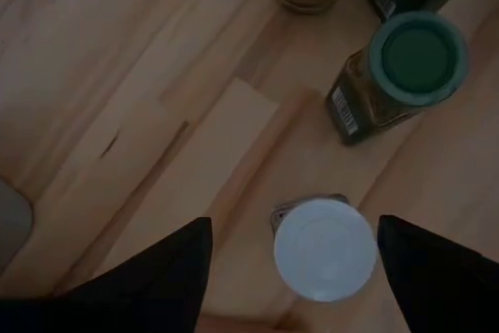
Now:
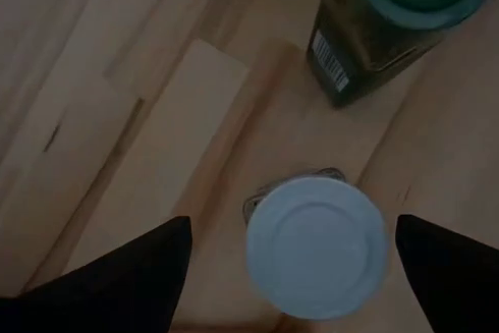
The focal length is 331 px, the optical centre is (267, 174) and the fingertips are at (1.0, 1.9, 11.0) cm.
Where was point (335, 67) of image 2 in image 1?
[348, 116]
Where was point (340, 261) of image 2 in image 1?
[342, 259]
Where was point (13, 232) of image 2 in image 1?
[67, 220]
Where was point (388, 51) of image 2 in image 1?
[389, 112]
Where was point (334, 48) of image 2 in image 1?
[349, 103]
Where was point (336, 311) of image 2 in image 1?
[337, 295]
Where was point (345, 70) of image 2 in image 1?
[356, 120]
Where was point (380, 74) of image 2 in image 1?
[382, 128]
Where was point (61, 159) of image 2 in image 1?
[114, 164]
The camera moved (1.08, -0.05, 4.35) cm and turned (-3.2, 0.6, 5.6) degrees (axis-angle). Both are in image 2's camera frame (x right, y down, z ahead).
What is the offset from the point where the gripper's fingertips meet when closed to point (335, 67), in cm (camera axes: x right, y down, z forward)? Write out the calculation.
In image 1: (348, 116)
Lens distortion: small
Corrected for the turn = (348, 116) rotated by (3.2, -0.6, -5.6) degrees = (338, 89)
Shift in y = 89 - 67 = 22 px
Pixels from centre = 89 - 174 = -85 px
Depth = (focal length * move down - pixels from centre * move ahead) / shift = (331 * (-0.05) - (-85) * 4.35) / 22 = (-16.55 - (-369.75)) / 22 = 353.2 / 22 = 16.1 cm
Right of the camera = (x - centre x) * depth / focal length = (335 - 267) * 16.1 / 331 = 3.3 cm
Down from the camera = (y - centre y) * depth / focal length = (67 - 174) * 16.1 / 331 = -5.2 cm
From the fingertips = (right, down, depth) - fingertips = (3.3, -5.2, 16.1) - (1.0, 1.9, 11.0) = (2.3, -7.1, 5.1) cm
If I closed now, would that point be between the fingertips? no
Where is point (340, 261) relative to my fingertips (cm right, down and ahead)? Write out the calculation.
In image 1: (342, 259)
Lens distortion: small
Corrected for the turn = (342, 259) rotated by (3.2, -0.6, -5.6) degrees = (344, 232)
Shift in y = 232 - 261 = -29 px
Pixels from centre = 232 - 174 = 58 px
Depth = (focal length * move down - pixels from centre * move ahead) / shift = (331 * (-0.05) - 58 * 4.35) / (-29) = (-16.55 - 252.3) / (-29) = -268.85 / (-29) = 9.3 cm
Right of the camera = (x - centre x) * depth / focal length = (340 - 267) * 9.3 / 331 = 2.1 cm
Down from the camera = (y - centre y) * depth / focal length = (261 - 174) * 9.3 / 331 = 2.4 cm
From the fingertips = (right, down, depth) - fingertips = (2.1, 2.4, 9.3) - (1.0, 1.9, 11.0) = (1.1, 0.5, -1.7) cm
If I closed now, would that point be between the fingertips? yes
